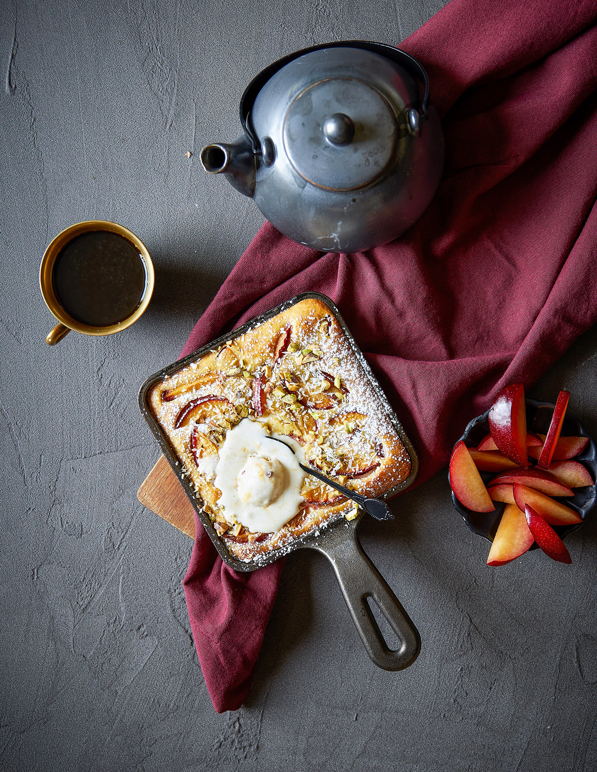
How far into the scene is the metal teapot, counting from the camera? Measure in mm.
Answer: roughly 400mm
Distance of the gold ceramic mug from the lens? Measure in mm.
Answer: roughly 496mm
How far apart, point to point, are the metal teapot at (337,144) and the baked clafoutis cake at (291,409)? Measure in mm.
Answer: roughly 185mm
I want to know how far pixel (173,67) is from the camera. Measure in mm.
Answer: roughly 538mm
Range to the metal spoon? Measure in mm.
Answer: roughly 476mm
